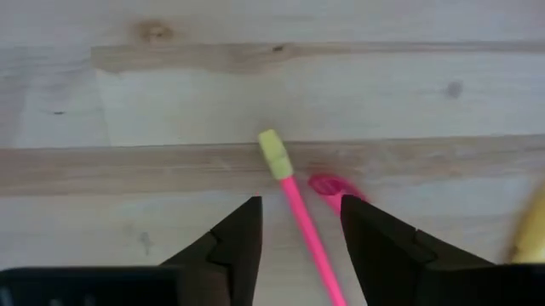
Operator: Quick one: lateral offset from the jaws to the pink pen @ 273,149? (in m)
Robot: Left 0.011 m.
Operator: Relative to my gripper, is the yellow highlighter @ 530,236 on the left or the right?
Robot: Right.
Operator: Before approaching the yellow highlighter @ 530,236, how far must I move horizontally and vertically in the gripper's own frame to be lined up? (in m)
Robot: Right 0.136 m; down 0.041 m.
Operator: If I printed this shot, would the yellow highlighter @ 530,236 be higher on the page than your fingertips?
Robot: Nope.
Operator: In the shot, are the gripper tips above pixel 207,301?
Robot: Yep.
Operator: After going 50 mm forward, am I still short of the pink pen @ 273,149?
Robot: Nope.
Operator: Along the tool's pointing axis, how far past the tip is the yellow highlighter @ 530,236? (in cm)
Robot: 3.5 cm.
